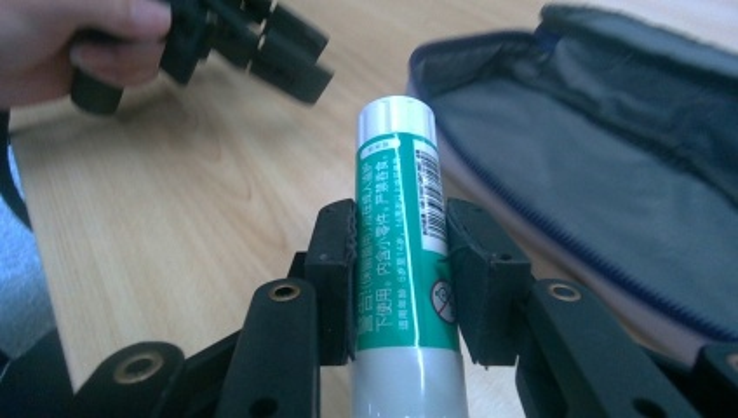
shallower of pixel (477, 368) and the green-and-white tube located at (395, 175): The green-and-white tube located at (395, 175).
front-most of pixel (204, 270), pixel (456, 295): Pixel (456, 295).
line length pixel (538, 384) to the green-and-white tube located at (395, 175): 6 cm.
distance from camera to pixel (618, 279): 13 cm.
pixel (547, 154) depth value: 20 cm.
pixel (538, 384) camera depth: 7 cm.
